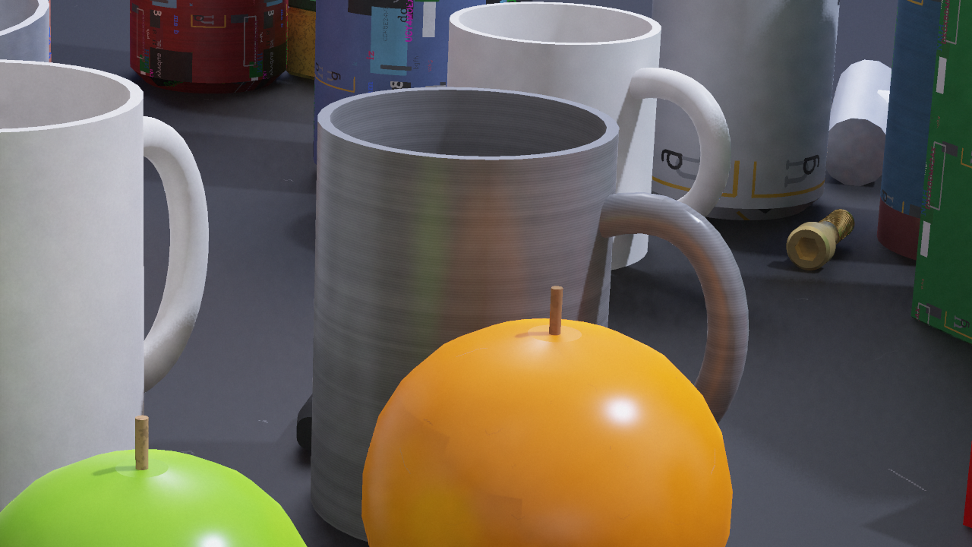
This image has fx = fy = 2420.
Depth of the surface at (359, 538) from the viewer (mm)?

589 mm

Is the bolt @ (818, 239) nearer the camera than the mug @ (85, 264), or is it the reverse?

the mug

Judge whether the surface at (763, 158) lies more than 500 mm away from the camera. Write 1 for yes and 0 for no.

1

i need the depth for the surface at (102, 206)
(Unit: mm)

545 mm

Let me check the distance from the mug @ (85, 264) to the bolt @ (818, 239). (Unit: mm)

337 mm

